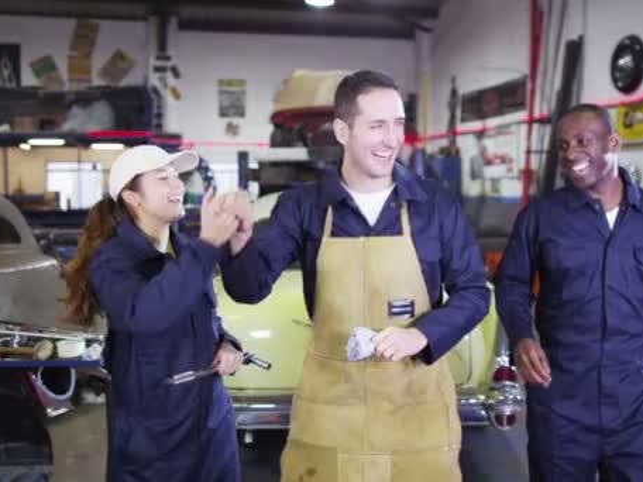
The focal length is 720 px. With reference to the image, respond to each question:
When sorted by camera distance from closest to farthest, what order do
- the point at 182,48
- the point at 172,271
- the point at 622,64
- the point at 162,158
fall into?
the point at 172,271
the point at 162,158
the point at 622,64
the point at 182,48

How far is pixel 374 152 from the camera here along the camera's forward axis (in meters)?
2.07

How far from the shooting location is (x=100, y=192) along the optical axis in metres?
15.7

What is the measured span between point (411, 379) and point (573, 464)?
0.75 metres

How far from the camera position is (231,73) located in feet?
56.4

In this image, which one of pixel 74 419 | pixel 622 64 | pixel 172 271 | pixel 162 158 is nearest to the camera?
pixel 172 271

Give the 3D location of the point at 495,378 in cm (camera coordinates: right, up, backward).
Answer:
(88, -69, -361)

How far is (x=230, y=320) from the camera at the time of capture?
12.9 ft

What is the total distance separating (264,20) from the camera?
16.9m

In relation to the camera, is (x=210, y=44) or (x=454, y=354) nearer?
(x=454, y=354)

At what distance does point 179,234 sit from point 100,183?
13716 millimetres

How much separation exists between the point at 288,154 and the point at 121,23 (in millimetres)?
11451

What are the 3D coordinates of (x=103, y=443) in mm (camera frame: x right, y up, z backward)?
(-1443, -1340, -4759)

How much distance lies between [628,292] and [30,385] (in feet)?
8.97

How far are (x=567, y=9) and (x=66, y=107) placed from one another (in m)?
10.9

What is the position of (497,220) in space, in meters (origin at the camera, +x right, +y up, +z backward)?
(3.02, 0.35, -12.31)

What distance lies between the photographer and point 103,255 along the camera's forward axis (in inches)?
88.5

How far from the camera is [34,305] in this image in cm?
491

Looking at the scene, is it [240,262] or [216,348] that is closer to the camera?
[240,262]

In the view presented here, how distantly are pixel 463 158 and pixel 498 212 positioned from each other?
9.22 ft

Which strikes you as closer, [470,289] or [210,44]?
[470,289]

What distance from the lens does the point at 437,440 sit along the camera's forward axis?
2148mm

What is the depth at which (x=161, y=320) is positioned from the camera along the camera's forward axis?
204 cm
